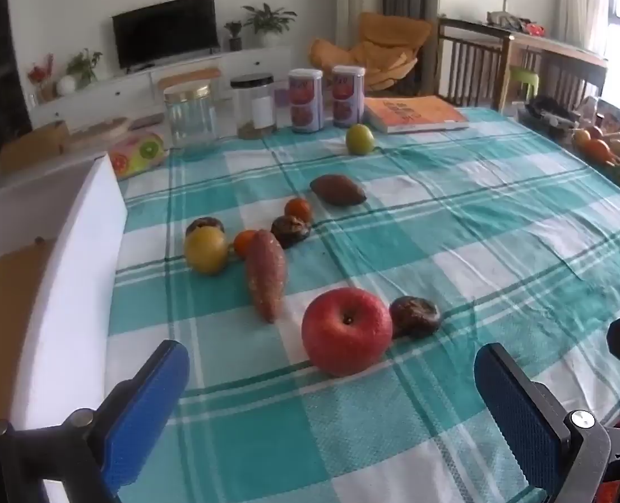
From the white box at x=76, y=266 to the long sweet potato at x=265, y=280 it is 7.0 inches.
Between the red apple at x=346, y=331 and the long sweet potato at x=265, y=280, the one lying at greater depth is the long sweet potato.
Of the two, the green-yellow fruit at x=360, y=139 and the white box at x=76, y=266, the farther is the green-yellow fruit.
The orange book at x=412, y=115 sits 25.8 inches from the camera.
